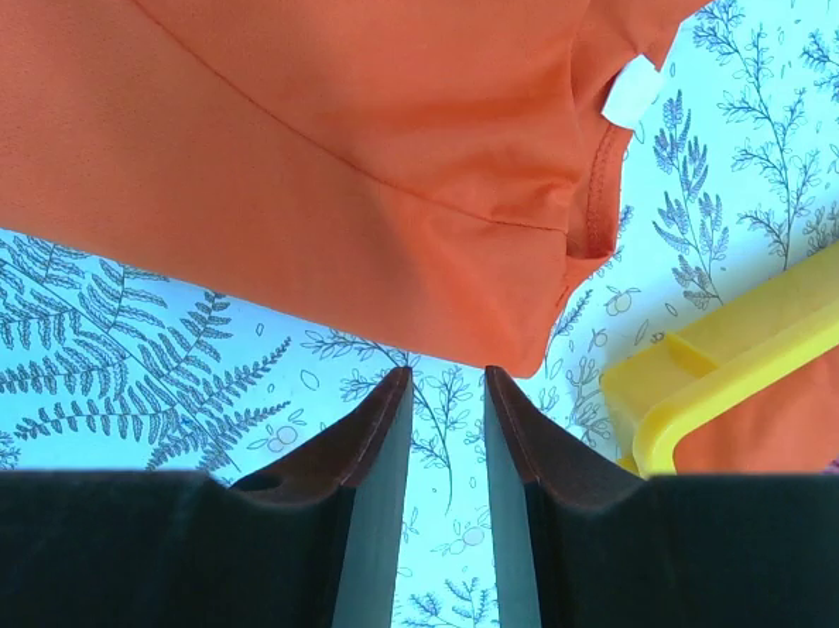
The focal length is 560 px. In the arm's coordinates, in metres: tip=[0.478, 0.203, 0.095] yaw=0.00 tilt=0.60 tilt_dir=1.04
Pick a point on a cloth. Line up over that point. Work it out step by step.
Cloth: pixel (400, 139)
Going straight down, the gripper lands at: (387, 292)
Offset right in the picture ≈ 0.007 m
Offset up in the picture ≈ 0.057 m
Picture right, in the arm's axes = (cos(yaw), sin(yaw)) = (cos(0.00), sin(0.00)) = (1.000, 0.000)
Picture up, in the arm's axes = (-sin(yaw), cos(yaw)) = (0.000, 1.000)
Move = offset right × picture right + offset up × picture up = 0.007 × (1.000, 0.000) + 0.057 × (0.000, 1.000) = (0.007, 0.057) m
Goal = tip + move = (0.478, 0.203) + (0.007, 0.057) = (0.485, 0.260) m
Length of the move = √(0.007² + 0.057²) = 0.057 m
Already lined up (within 0.02 m)? 0.057 ≥ 0.02, so no
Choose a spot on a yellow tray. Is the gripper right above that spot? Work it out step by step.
Yellow tray: pixel (664, 393)
Going straight down, the gripper lands at: (387, 292)
Offset right in the picture ≈ 0.113 m
Offset up in the picture ≈ -0.049 m
Picture right, in the arm's axes = (cos(yaw), sin(yaw)) = (cos(0.00), sin(0.00)) = (1.000, 0.000)
Picture up, in the arm's axes = (-sin(yaw), cos(yaw)) = (0.000, 1.000)
Move = offset right × picture right + offset up × picture up = 0.113 × (1.000, 0.000) + (-0.049) × (0.000, 1.000) = (0.113, -0.049) m
Goal = tip + move = (0.478, 0.203) + (0.113, -0.049) = (0.591, 0.154) m
Length of the move = √(0.113² + (-0.049)²) = 0.123 m
Lined up (within 0.02 m)? 0.123 ≥ 0.02, so no
